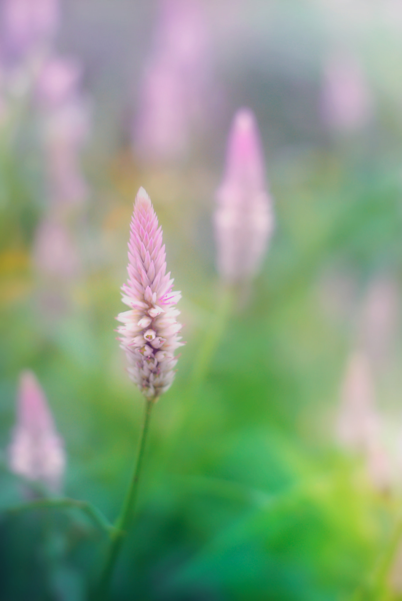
[request] Checking: how far is the surface at column 138, row 311 from my camera right now?
[reply] ~19.5 cm.
[request] How far is the green stem at pixel column 125, row 508 from where the picture was taken?
[reply] ~22.1 cm.
[request] What is the depth value of the surface at column 140, row 301?
[reply] ~19.4 cm.
[request] depth from camera for the surface at column 230, row 239
[reply] ~29.3 cm.
[request] What's the camera's distance to the surface at column 142, row 295?
[reply] ~19.4 cm.
